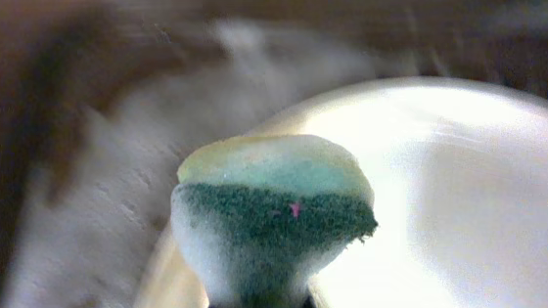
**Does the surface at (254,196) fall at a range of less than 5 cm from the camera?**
No.

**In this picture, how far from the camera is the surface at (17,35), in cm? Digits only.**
16

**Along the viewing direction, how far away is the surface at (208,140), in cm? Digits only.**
14

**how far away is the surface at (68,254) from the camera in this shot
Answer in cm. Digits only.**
13

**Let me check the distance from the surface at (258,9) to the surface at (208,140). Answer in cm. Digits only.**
7

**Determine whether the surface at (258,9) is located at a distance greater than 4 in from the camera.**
Yes.

